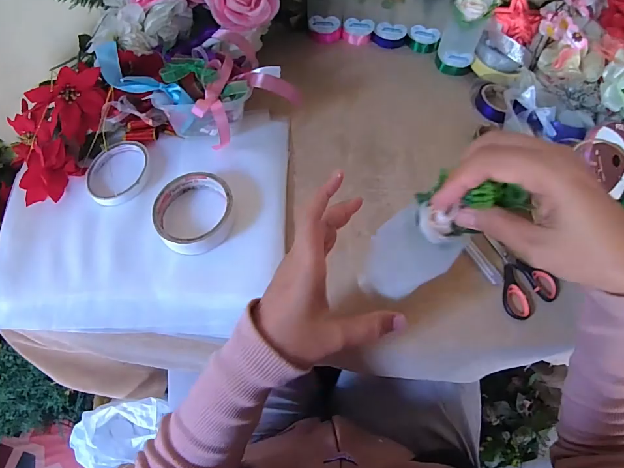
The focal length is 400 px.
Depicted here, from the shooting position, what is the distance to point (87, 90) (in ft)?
1.32

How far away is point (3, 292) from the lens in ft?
1.18

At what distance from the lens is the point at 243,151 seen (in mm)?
458

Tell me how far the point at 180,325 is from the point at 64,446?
2.537 feet

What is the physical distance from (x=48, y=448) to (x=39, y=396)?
0.23 m

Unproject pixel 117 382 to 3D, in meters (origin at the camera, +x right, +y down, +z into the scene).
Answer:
(-0.349, 0.254, 0.614)

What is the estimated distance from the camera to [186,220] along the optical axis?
0.40 metres

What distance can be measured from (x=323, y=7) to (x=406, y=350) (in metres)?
0.49

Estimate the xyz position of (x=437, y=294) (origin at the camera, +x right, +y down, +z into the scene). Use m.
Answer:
(0.126, 0.060, 0.389)

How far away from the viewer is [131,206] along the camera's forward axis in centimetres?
41.7

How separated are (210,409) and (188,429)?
0.101 feet

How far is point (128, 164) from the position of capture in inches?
17.13

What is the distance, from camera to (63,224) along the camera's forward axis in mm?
407

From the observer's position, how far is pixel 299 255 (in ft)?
0.89

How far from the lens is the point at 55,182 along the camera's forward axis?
418 mm

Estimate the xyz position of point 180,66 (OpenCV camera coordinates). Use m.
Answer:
(-0.151, -0.192, 0.413)

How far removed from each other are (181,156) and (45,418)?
74.5cm

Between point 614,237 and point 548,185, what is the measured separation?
5.1cm
